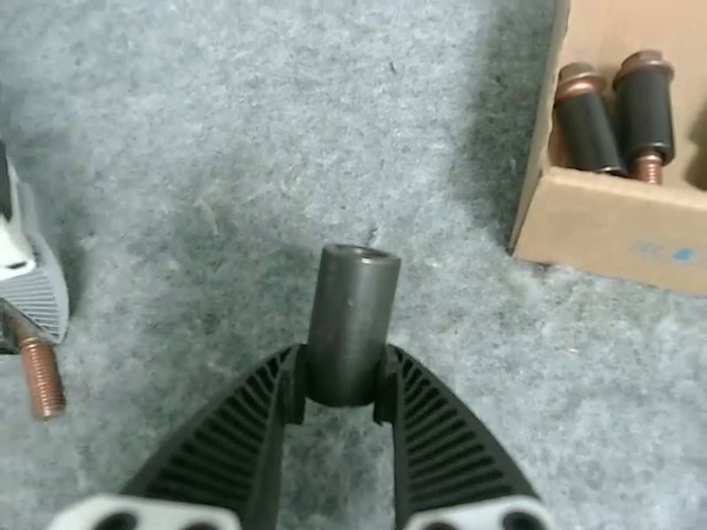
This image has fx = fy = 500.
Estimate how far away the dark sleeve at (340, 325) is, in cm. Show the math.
Real size ~ 1.9 cm
Endpoints: (311, 320), (387, 334)
Size in pixels = sqrt((387 - 311)**2 + (334 - 320)**2) = 77 px
Depth = focal length * real size / size in pixels = 500 * 1.9 / 77 = 12.3 cm
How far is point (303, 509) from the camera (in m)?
0.152
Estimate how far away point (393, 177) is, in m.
0.196
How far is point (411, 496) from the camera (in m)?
0.080
